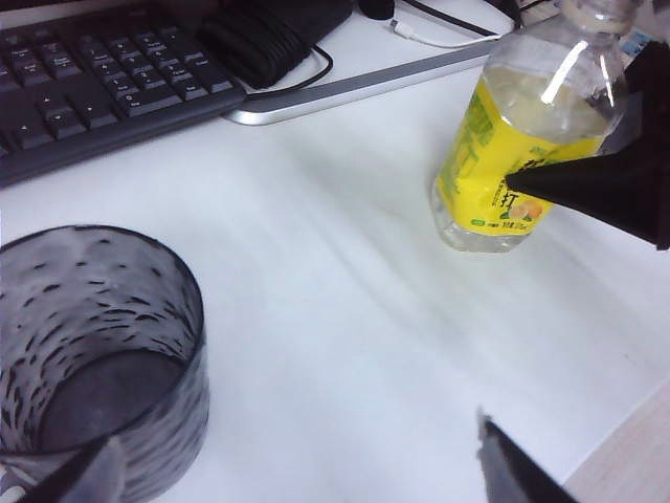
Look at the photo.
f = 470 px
How far ahead of the fingertips is the black keyboard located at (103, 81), measured along the gripper's pointing direction in millimeters? Number only. 272
Estimate how far from the lens the bottle is. Answer in millimeters. Number only. 224
Which side of the fingers is the black keyboard on, and how far over in millimeters? left: 156
how far left or right do the fingers have to go to be in line with the bottle
Answer in millimeters. right: 104
wrist cam: the black keyboard above or below the jaws' center line, how far
Answer in millimeters. up: 24
Looking through the wrist camera, do I go up or down to face the bottle head-on? up
